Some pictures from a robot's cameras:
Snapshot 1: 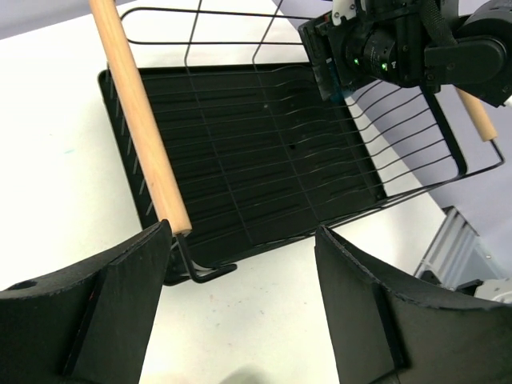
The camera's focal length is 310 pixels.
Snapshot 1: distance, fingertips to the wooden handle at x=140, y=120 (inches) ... 5
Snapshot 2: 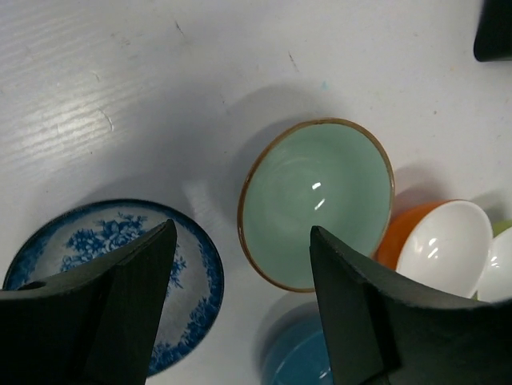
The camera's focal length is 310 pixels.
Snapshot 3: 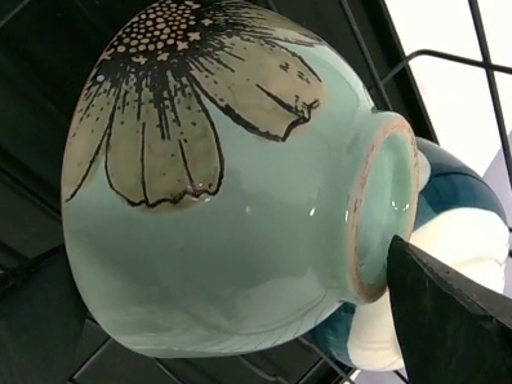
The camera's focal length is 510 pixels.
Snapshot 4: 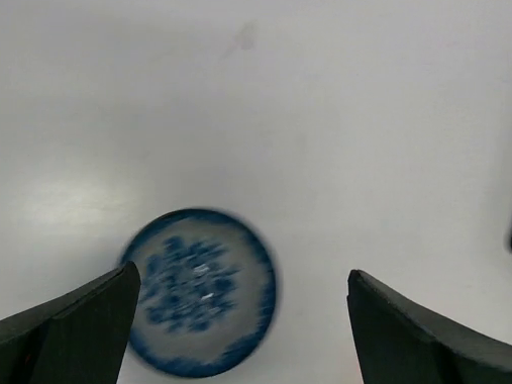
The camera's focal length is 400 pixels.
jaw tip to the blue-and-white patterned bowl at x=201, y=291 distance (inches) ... 7
